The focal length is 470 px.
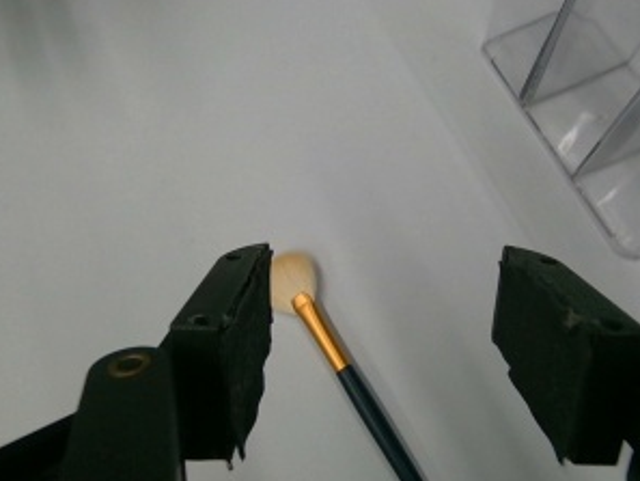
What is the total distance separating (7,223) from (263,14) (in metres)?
0.172

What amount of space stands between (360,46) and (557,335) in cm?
20.5

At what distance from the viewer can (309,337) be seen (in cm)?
19.6

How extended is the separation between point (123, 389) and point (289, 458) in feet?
0.445

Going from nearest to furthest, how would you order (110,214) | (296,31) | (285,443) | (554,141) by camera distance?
(285,443)
(554,141)
(110,214)
(296,31)

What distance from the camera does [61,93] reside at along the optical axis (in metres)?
0.261

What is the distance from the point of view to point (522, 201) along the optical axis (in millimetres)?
203

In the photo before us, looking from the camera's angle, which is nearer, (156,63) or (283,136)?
(283,136)

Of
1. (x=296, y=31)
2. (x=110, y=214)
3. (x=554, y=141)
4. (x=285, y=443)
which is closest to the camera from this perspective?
(x=285, y=443)

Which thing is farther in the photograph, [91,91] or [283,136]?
[91,91]

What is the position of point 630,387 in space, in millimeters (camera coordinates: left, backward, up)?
(-46, -67, -22)

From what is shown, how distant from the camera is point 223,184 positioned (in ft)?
0.745

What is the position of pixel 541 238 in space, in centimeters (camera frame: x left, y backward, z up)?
(-9.5, -19.6, 0.1)

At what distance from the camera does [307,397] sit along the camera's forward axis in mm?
188

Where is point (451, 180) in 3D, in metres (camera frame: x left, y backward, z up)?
(-0.060, -0.211, 0.027)

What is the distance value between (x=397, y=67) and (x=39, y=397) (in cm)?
22.5

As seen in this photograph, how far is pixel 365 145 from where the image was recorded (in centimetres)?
22.3

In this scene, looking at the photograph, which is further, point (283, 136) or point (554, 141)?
point (283, 136)

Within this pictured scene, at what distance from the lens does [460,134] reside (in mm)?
218

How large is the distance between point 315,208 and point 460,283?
7.2 centimetres

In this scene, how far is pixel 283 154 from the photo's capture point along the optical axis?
228 millimetres

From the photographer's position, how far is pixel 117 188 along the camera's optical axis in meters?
0.235

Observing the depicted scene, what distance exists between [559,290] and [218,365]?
0.189ft
